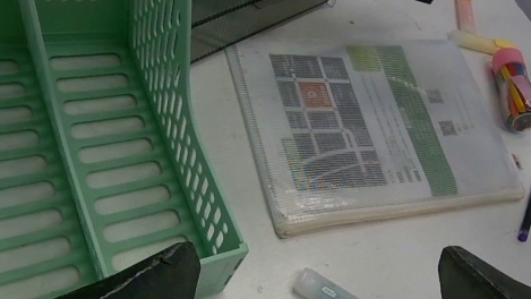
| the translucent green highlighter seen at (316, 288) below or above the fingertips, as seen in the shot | below |
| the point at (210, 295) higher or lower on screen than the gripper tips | lower |
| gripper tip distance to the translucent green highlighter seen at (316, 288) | 23.4 centimeters |
